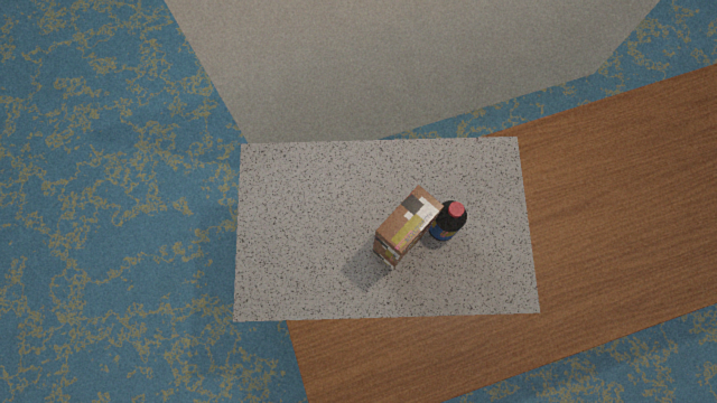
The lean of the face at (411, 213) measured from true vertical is 90 degrees.
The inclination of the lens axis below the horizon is 74 degrees.
